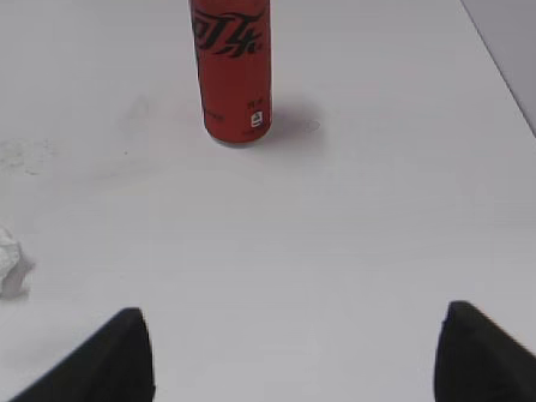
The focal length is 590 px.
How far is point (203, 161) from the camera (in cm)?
45.8
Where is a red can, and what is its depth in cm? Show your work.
Position in the image: (229, 51)
Endpoints: (196, 55), (271, 54)
Span in the image = sqrt((271 - 196)^2 + (55 - 54)^2) = 75 px
True span: about 5.4 cm
Depth = focal length * true span / span in the image = 590 * 5.4 / 75 = 42.5 cm
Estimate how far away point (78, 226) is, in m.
0.411
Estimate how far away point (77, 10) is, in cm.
58.4
